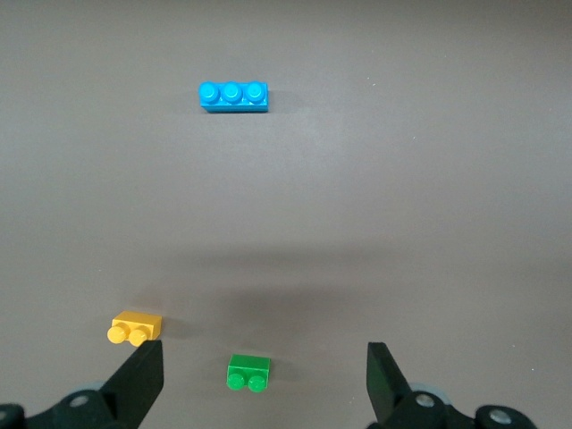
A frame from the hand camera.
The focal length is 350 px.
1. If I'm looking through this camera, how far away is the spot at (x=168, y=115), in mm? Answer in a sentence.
In this image, the depth of the spot at (x=168, y=115) is roughly 524 millimetres.
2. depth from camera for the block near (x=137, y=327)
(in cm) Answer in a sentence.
From where the picture was taken, the block near (x=137, y=327) is about 51.9 centimetres away.
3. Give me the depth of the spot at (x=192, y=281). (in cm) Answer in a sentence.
Along the camera's viewing axis, the spot at (x=192, y=281) is 55.3 centimetres out.
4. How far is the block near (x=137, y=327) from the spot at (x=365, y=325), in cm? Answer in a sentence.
The actual distance between the block near (x=137, y=327) and the spot at (x=365, y=325) is close to 35.6 centimetres.
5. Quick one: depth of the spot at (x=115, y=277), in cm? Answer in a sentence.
From where the picture was taken, the spot at (x=115, y=277) is about 55.1 centimetres away.
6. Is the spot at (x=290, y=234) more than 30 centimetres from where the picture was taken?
yep
